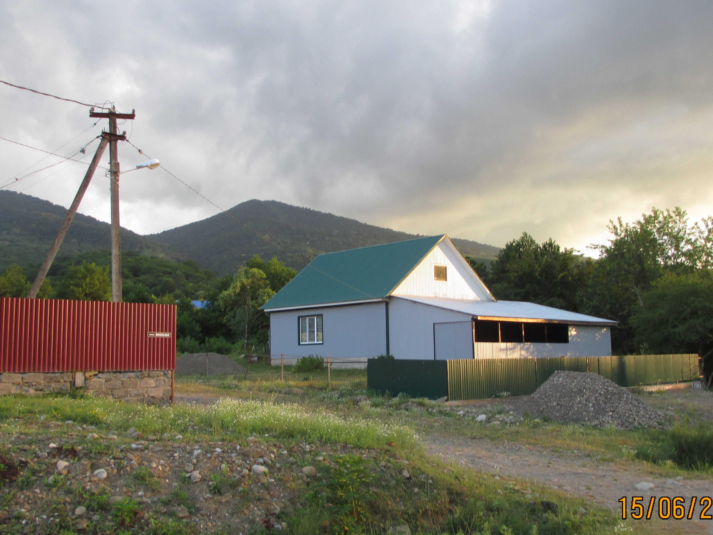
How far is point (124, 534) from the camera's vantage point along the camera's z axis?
225 inches

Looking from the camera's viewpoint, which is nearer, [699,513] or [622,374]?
[699,513]

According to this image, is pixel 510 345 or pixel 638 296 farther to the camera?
pixel 638 296

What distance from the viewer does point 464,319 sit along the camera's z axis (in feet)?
81.9

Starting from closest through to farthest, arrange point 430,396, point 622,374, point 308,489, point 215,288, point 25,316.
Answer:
point 308,489
point 25,316
point 430,396
point 622,374
point 215,288

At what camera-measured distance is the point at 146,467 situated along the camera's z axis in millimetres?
6956

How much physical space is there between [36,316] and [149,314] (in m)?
2.85

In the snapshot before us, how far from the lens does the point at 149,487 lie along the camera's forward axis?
6582 mm

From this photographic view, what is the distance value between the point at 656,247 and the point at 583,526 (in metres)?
37.0

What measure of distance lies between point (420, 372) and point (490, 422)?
3.82 meters

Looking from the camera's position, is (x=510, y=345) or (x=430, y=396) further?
(x=510, y=345)

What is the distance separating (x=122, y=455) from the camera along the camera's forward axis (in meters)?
7.17

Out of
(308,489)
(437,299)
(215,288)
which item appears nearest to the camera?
(308,489)

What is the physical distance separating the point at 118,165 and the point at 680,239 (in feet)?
114

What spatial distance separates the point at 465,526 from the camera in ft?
23.0

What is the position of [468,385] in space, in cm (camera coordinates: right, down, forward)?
(343, 364, 1854)

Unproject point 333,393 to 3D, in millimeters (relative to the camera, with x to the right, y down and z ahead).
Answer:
(-760, 4214, 20201)

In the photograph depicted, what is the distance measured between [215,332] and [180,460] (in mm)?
40570

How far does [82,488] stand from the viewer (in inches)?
250

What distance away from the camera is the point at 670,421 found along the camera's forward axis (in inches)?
599

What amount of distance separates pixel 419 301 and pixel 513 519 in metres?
19.7

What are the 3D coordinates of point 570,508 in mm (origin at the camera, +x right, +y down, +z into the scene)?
(2583, 2911, 7291)

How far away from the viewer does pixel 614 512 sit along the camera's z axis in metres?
7.40
